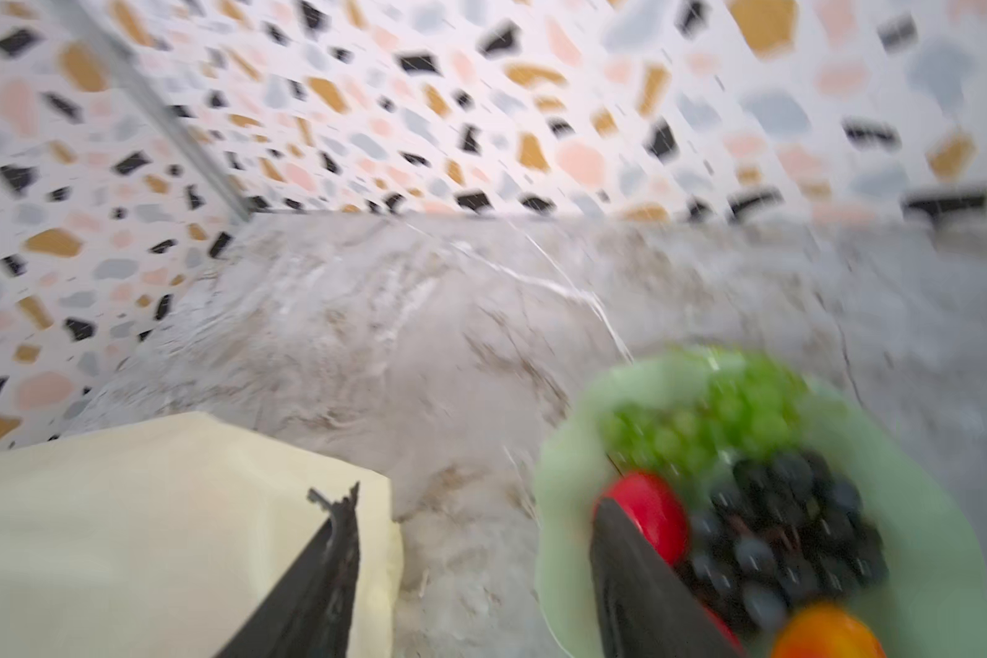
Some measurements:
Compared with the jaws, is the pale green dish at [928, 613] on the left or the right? Right
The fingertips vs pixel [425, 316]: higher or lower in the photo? Lower
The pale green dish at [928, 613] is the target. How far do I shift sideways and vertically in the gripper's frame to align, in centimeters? Right: 22.8 cm and down: 14.5 cm
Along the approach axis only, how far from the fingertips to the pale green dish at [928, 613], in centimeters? 5.8 cm
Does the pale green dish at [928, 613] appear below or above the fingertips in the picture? Below
